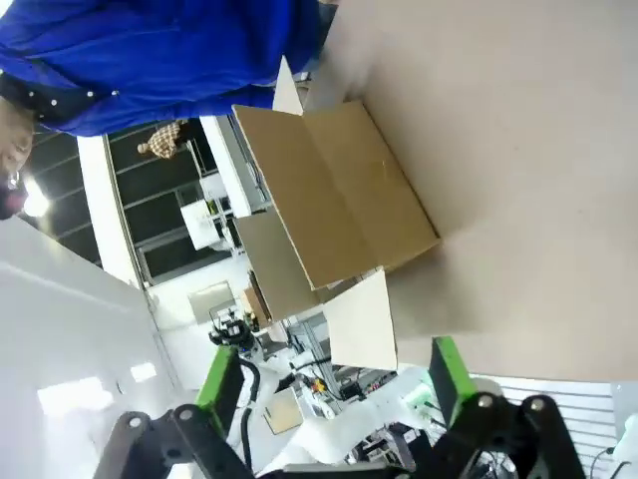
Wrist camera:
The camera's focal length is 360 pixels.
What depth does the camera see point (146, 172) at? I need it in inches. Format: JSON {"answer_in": 222.4}
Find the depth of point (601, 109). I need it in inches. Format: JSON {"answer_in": 8.1}
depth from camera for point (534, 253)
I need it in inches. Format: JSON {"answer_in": 13.0}
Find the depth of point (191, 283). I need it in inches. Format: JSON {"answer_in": 215.6}
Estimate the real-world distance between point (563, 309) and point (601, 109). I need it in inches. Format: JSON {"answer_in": 8.1}
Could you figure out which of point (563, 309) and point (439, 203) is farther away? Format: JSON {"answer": "point (439, 203)"}
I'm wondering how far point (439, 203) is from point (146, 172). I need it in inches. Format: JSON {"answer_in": 244.1}
